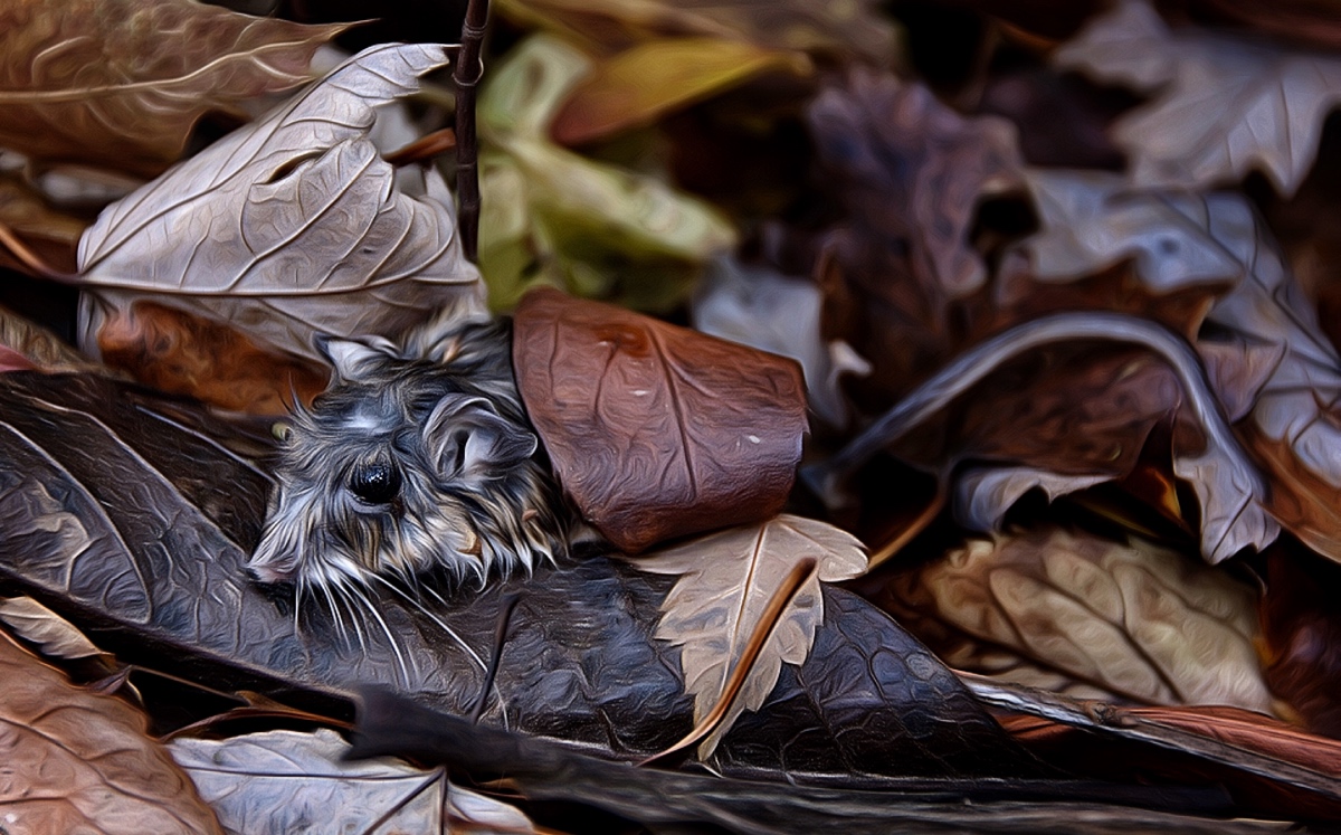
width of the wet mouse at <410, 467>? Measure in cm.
2.9 cm
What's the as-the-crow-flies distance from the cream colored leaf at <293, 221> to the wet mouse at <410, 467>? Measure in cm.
2.7 cm
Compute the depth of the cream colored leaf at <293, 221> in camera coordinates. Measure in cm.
15.3 cm
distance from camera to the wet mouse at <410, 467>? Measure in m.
0.146 m
